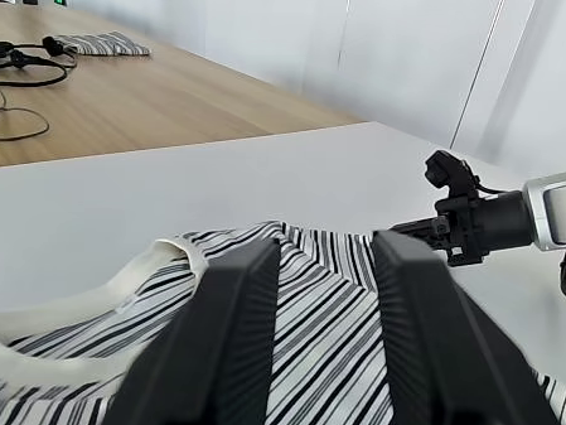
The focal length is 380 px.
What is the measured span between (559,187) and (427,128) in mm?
806

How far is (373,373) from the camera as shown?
264mm

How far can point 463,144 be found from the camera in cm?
99.9

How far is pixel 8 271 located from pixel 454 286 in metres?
0.339

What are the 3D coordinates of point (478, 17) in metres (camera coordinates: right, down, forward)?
(0.461, -0.460, 0.904)

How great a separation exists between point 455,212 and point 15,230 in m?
0.389

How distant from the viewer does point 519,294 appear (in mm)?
389

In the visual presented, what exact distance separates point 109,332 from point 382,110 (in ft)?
3.358

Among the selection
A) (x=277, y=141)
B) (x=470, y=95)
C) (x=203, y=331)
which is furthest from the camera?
(x=470, y=95)

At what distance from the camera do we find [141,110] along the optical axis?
700mm

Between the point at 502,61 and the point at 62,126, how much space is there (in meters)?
0.924

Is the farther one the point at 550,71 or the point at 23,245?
the point at 550,71

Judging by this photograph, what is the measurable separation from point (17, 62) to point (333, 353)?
2.750 feet

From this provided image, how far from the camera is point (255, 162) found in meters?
0.587

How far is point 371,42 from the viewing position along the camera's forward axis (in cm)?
109.2

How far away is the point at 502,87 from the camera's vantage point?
0.911 metres

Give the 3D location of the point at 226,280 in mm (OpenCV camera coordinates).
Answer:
(-11, 13, 72)

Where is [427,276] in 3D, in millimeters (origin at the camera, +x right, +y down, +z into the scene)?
(28, 12, 71)

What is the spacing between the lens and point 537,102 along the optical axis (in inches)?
34.31

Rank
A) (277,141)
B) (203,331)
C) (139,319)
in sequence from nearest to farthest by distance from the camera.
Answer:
(203,331) < (139,319) < (277,141)

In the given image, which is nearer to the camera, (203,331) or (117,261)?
(203,331)

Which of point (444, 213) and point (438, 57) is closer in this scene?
point (444, 213)

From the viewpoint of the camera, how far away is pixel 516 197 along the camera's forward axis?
31.7cm
